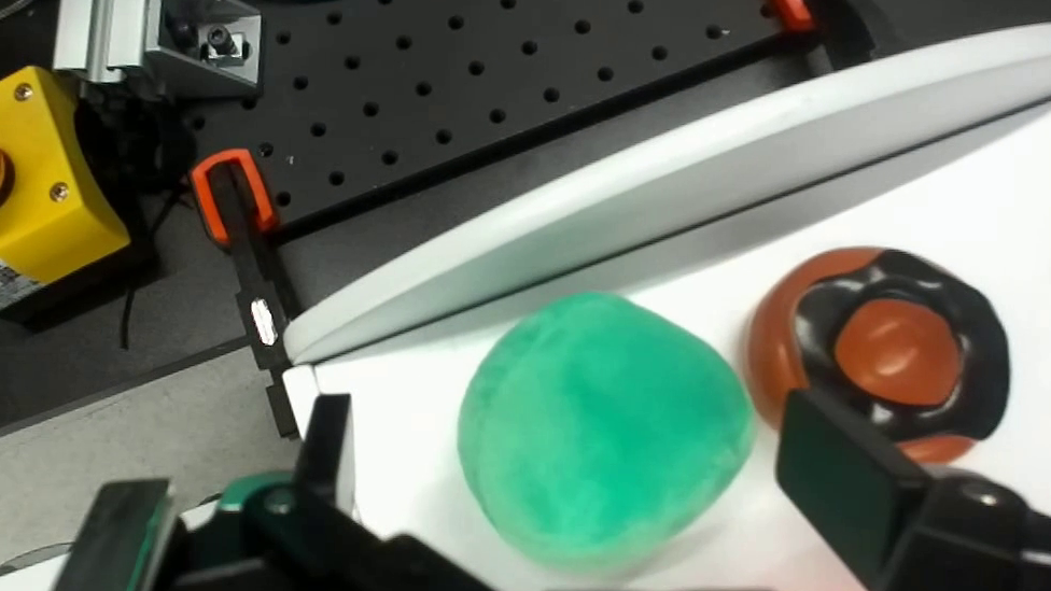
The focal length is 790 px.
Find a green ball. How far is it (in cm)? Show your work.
Pixel: (601, 434)
Edges: (491, 524), (699, 338)
Span in pixels = √((699 − 491)² + (524 − 338)²) = 279 px
True span ≈ 6.3 cm
Depth = focal length × true span / span in pixels = 790 × 6.3 / 279 = 17.8 cm
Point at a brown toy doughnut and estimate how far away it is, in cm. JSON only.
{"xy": [897, 348], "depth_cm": 19.5}
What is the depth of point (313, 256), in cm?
35.7
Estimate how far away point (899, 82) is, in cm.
18.4
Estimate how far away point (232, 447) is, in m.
1.085
